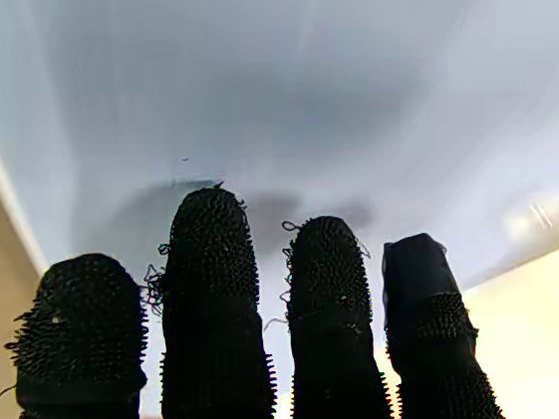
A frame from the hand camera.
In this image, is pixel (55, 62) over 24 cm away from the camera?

No

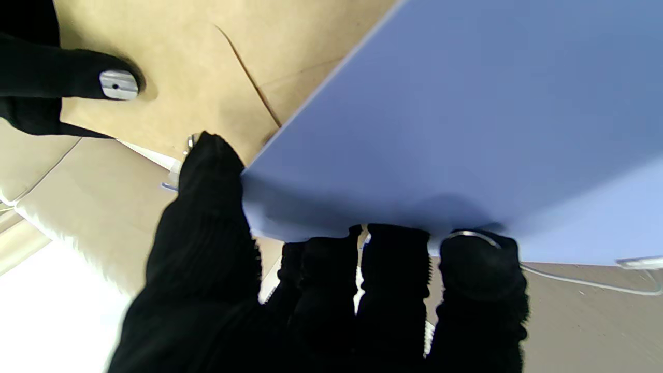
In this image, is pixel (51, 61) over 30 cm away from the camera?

No

